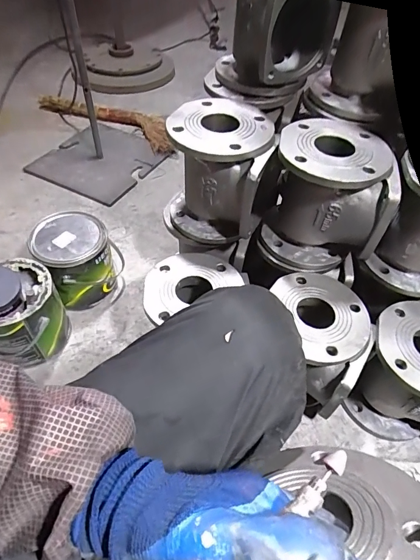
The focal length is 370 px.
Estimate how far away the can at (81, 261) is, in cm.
81.7
